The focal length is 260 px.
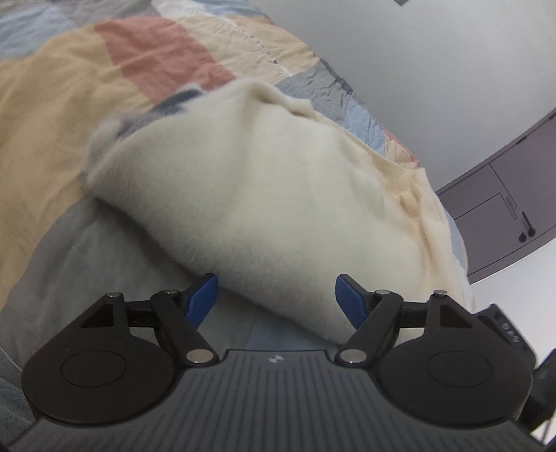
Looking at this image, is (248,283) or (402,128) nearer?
(248,283)

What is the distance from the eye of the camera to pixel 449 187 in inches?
67.30

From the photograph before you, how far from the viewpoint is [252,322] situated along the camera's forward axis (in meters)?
0.194

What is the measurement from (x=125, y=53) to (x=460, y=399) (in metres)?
0.388

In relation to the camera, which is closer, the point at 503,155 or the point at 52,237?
the point at 52,237

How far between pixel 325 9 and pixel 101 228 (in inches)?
64.55

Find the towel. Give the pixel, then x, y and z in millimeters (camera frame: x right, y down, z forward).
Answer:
(264,181), at (-12, -30, 203)

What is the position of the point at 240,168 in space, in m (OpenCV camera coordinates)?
(-0.029, -0.039, 0.193)

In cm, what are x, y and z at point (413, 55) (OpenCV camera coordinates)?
(79.1, -97.7, 119.5)

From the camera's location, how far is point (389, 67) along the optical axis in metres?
1.300

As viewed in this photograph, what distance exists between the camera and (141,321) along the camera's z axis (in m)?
0.089

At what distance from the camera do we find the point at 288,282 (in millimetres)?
181

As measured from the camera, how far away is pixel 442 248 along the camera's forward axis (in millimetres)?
352

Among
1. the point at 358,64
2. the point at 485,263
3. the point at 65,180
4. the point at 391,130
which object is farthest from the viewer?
the point at 391,130

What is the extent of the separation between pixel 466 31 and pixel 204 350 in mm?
1843

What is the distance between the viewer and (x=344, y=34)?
4.081 ft

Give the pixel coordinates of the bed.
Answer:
[59,115]

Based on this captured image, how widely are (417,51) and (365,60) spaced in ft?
1.116

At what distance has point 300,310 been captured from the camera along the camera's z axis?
0.193m
